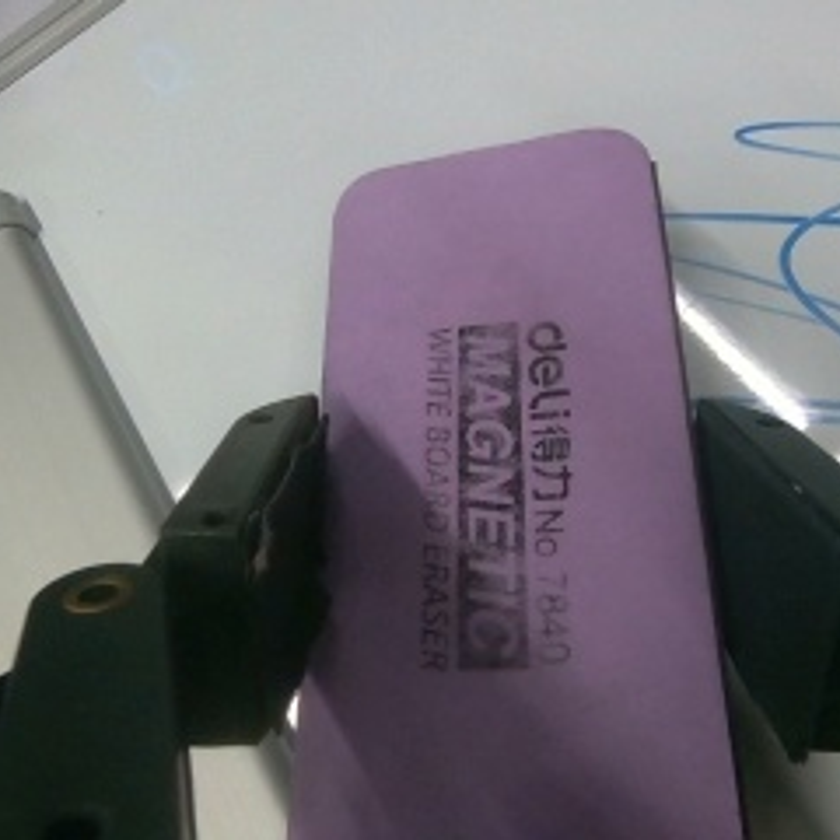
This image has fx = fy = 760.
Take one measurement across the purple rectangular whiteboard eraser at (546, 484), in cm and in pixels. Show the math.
Physical size ≈ 4.2 cm
Endpoints: (330, 484), (694, 484)
Apparent size = 694 − 330 = 364 px
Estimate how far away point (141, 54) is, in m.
0.204
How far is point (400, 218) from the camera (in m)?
0.102
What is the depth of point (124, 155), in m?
0.189
